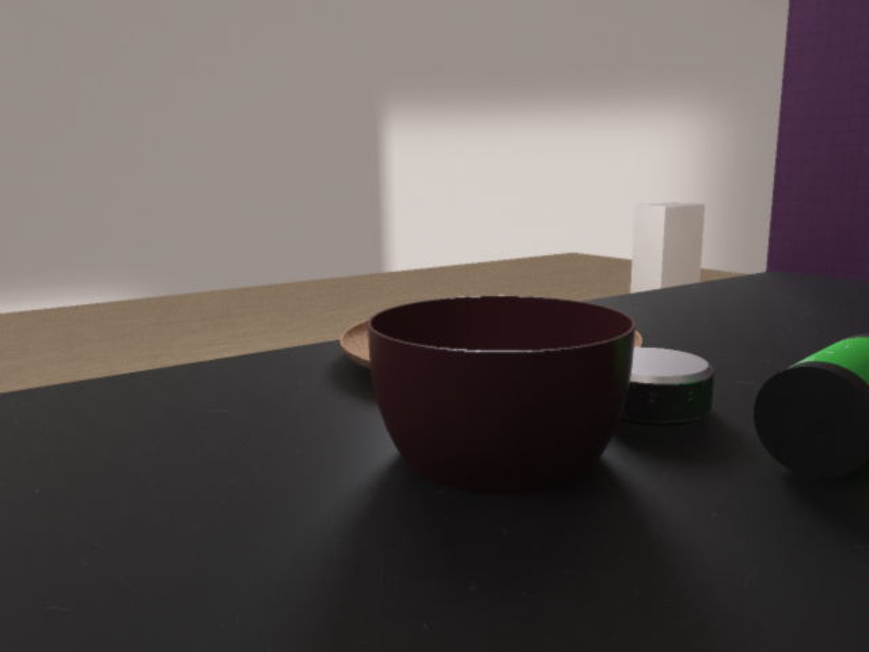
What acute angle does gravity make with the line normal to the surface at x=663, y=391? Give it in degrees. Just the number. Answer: 90
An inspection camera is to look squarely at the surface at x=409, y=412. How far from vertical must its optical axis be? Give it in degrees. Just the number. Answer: 80
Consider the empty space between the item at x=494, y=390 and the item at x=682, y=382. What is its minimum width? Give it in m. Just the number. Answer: 0.025
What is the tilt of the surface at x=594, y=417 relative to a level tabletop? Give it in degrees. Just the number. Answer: 79
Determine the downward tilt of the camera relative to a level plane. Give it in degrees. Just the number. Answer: 13
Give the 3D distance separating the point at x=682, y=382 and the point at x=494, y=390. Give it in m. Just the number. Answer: 0.178
